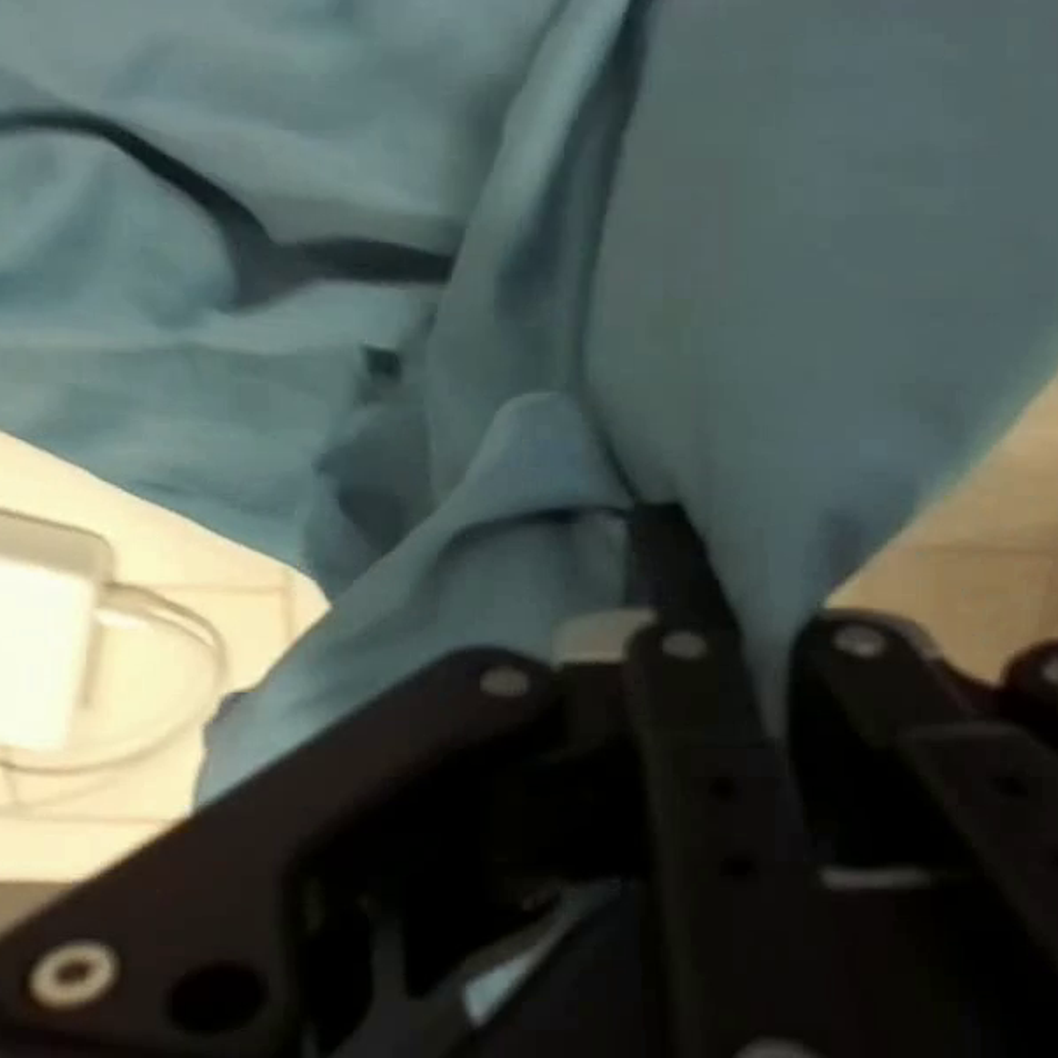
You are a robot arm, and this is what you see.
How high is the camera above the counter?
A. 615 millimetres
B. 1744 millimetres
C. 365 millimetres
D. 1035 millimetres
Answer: C
